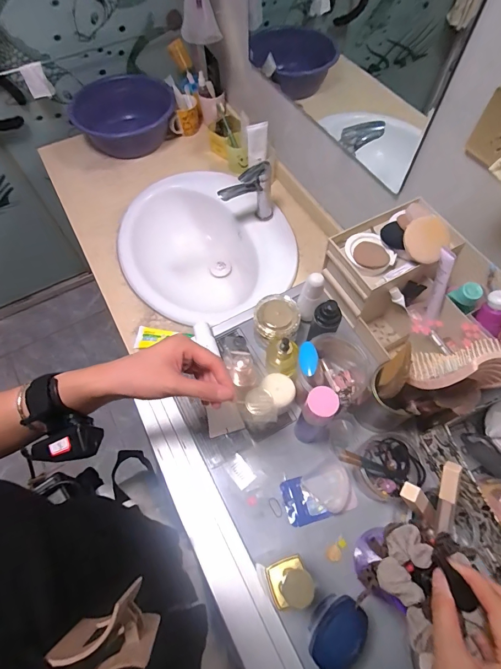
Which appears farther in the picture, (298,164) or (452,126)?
(298,164)

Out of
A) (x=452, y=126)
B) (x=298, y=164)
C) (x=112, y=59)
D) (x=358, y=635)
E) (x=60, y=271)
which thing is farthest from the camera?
(x=60, y=271)

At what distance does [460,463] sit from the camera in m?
0.428

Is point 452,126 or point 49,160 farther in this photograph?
point 49,160

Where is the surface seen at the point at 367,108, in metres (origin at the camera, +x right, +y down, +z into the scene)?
(0.425, -0.820, 1.310)

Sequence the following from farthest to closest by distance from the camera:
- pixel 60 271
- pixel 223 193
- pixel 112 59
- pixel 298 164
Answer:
pixel 60 271 > pixel 112 59 > pixel 298 164 > pixel 223 193

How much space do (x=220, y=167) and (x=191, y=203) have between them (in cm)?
19.4

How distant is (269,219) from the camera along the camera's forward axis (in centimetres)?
103.3

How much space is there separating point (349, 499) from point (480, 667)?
0.842 feet

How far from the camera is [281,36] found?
1343mm

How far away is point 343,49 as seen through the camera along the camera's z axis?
150.6 cm

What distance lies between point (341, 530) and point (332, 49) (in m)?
1.662

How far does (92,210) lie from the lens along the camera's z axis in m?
1.149

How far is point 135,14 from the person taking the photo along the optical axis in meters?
1.064

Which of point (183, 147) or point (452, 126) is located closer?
point (452, 126)

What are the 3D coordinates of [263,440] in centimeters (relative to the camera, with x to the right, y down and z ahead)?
(2.0, 15.8, 53.9)

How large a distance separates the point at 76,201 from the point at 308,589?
3.996 ft

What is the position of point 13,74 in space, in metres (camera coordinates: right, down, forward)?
(-0.694, -0.760, 1.055)

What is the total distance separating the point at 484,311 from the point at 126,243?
0.921 metres

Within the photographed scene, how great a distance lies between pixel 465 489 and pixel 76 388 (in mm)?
462

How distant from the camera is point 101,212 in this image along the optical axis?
114.3 cm

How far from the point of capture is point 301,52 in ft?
4.640

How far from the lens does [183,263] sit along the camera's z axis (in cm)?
111.7
